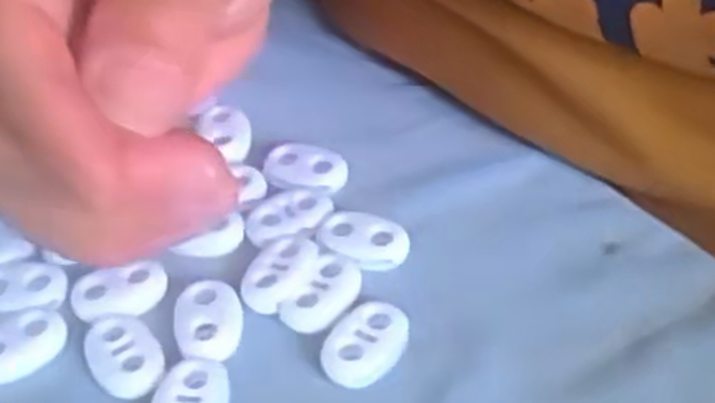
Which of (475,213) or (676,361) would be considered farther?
(475,213)

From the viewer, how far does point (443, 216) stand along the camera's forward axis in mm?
246

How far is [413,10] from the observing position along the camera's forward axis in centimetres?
26.0

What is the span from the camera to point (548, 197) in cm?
25.0

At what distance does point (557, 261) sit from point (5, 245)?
0.438 ft

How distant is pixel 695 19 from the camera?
7.64 inches

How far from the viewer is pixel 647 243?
236mm

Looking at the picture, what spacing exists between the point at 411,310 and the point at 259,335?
34mm

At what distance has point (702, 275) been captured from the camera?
0.748 feet

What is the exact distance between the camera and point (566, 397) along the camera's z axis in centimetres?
20.6

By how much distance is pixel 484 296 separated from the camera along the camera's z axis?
0.23m

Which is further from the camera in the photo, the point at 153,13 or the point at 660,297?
the point at 660,297

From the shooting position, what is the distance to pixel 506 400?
20.6cm

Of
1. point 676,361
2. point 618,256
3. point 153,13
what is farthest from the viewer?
point 618,256

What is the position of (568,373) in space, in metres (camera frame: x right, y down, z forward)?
(0.045, 0.036, 0.211)

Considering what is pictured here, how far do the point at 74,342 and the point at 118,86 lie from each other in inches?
2.76

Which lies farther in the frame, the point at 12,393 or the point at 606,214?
the point at 606,214

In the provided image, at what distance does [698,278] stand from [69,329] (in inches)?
5.65

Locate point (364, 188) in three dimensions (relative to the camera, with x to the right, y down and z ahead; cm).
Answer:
(0.2, -0.3, 25.6)

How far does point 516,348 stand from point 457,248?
3.2 centimetres

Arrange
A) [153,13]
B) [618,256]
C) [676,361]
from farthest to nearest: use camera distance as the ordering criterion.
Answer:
[618,256], [676,361], [153,13]

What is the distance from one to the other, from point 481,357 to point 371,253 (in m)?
0.04

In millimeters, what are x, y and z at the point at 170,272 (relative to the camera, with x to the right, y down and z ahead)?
(-44, 17, 235)
